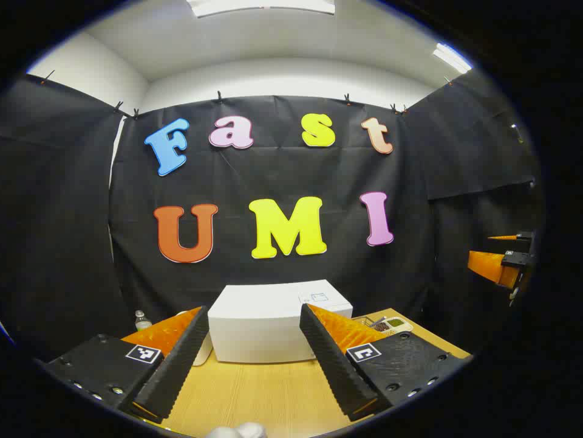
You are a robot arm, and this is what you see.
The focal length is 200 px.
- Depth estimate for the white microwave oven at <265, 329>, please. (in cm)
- around 41 centimeters
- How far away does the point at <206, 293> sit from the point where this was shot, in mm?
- around 718 millimeters
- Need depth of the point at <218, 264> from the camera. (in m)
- around 0.76 meters
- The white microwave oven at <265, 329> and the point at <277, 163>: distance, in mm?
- around 750 millimeters
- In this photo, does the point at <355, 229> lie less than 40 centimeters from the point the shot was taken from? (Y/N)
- N
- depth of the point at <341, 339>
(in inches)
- around 4 inches
